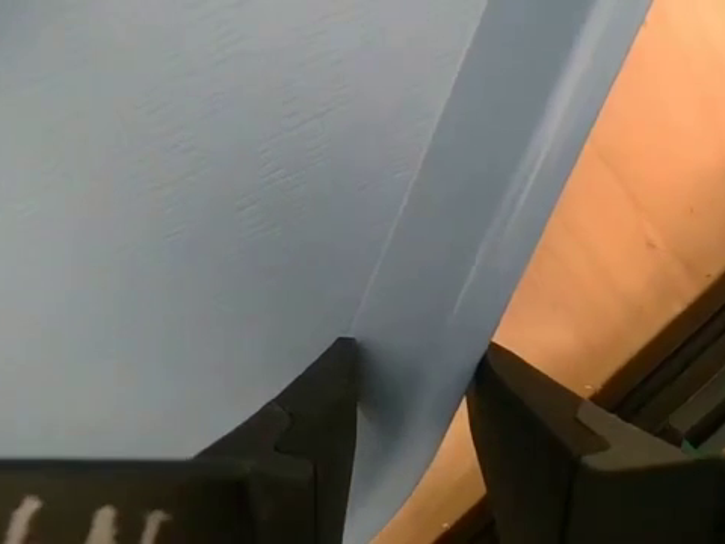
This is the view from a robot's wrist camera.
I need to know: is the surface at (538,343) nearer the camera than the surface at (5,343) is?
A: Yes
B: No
B
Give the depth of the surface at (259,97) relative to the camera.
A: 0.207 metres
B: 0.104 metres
B
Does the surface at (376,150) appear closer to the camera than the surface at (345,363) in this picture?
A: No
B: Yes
A
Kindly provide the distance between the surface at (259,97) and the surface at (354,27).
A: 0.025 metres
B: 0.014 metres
A
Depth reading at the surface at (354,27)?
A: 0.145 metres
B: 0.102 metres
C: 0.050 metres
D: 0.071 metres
B
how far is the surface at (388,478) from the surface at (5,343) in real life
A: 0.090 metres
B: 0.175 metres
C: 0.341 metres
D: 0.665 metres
A
